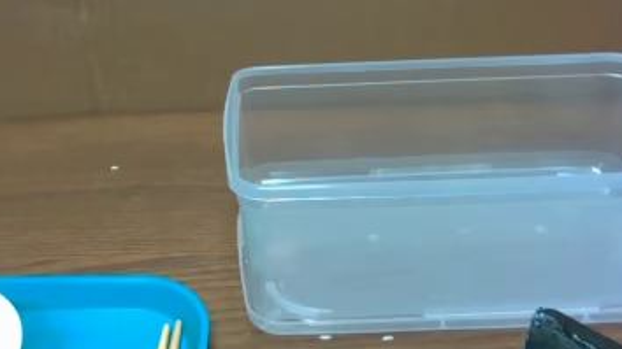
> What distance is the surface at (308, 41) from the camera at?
about 23.6 in
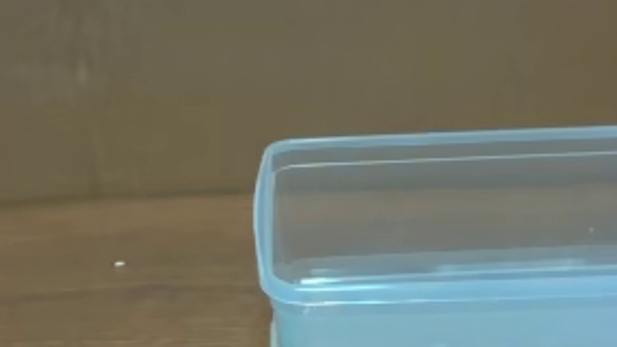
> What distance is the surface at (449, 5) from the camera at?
about 22.9 in
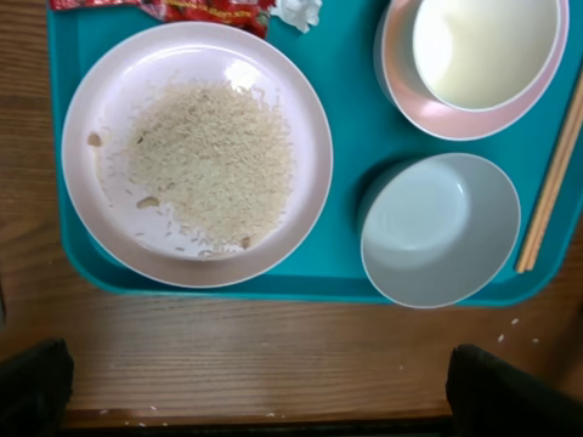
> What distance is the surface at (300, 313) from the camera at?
about 13.8 in
